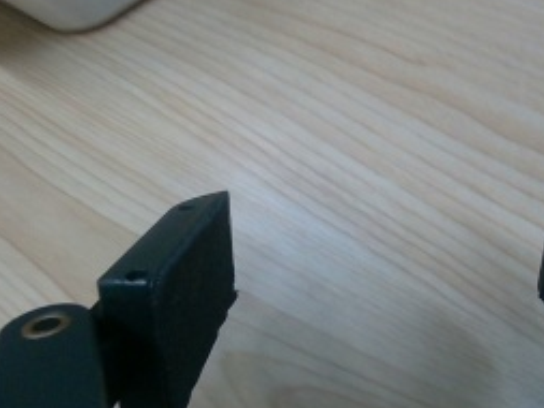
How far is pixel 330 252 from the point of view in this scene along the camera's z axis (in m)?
0.130

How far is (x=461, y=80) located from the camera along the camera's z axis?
0.553 feet

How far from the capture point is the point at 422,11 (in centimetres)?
19.6

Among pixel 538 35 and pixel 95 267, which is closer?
pixel 95 267

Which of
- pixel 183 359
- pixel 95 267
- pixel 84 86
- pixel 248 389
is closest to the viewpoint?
pixel 183 359

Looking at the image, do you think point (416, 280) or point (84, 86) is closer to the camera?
point (416, 280)

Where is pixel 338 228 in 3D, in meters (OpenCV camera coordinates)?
(0.020, 0.007, 0.134)

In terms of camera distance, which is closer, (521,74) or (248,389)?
(248,389)

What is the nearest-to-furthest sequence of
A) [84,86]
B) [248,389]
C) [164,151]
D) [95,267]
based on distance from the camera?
[248,389]
[95,267]
[164,151]
[84,86]

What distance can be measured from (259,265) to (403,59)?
10.3 centimetres

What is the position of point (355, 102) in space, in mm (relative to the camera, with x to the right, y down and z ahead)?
(30, -37, 165)

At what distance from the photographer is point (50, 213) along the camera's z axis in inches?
5.67

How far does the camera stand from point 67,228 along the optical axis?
141mm

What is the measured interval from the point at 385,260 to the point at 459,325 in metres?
0.026

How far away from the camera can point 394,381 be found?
10.8 centimetres

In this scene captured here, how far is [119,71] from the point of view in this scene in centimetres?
18.0

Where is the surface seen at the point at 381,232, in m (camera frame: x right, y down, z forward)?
(0.032, 0.008, 0.132)

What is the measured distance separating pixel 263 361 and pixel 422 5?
0.546ft

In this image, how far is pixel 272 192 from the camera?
0.470ft

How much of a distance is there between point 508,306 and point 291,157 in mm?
78

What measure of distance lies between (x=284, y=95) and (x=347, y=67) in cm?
2.8

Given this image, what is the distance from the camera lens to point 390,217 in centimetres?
13.5
